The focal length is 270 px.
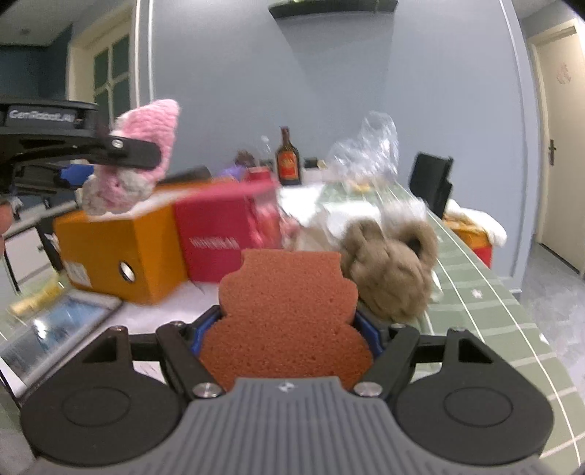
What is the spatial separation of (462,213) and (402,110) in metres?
0.542

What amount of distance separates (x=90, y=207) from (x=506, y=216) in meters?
1.642

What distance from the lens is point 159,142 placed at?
0.161 metres

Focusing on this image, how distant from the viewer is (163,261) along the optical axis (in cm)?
32.3

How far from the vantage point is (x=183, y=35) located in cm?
108.2

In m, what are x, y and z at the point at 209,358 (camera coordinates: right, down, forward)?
(-0.029, 0.040, 0.090)

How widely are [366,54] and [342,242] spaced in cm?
115.2

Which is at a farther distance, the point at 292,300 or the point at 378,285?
the point at 378,285

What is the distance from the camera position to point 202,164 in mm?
1346

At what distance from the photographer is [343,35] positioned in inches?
38.48

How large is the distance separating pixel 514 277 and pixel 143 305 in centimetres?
179.9

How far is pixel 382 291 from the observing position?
0.228m

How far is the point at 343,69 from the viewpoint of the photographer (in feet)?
3.436

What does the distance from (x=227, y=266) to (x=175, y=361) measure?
281 mm

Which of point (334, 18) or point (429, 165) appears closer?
point (429, 165)

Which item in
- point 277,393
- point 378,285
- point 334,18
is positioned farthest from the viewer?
point 334,18

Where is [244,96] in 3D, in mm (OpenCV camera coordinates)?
(-218, -730, 1176)

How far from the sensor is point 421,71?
0.971 m

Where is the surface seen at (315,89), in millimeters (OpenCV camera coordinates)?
(119, -721, 1109)

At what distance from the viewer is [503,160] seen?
1.030 metres

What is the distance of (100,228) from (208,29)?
1373mm

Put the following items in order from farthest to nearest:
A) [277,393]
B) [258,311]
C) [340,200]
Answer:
1. [340,200]
2. [258,311]
3. [277,393]
